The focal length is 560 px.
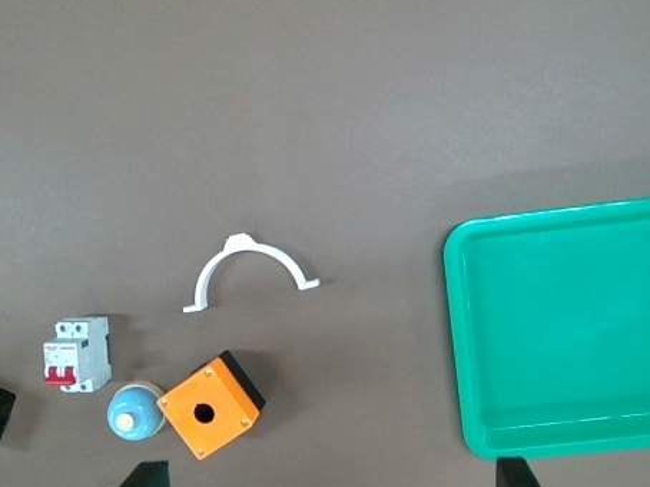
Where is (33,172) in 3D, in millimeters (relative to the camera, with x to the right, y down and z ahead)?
(-322, -78, 644)

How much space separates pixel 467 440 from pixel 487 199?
26.0 cm

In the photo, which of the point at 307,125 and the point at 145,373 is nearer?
the point at 307,125

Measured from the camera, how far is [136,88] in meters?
0.620

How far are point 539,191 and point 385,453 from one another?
0.337 metres

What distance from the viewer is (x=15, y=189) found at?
0.648 m

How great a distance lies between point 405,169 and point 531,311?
0.674 feet

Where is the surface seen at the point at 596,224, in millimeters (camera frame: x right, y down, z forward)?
(288, -21, 566)

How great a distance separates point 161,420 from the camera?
62.5cm

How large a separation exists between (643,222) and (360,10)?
0.372 m

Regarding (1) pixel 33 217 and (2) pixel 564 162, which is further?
(1) pixel 33 217

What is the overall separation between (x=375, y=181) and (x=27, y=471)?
21.25 inches

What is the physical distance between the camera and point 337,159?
1.962 ft

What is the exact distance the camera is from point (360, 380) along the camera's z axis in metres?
0.615

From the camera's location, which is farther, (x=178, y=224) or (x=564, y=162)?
(x=178, y=224)

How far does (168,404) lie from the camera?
579 mm

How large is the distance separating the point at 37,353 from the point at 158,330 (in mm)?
149

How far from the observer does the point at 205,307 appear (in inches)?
24.82

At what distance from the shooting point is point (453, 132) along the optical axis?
1.901 ft

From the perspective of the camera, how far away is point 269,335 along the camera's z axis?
625mm

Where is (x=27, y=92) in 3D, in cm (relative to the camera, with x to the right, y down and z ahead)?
(-32.3, -16.4, 63.6)
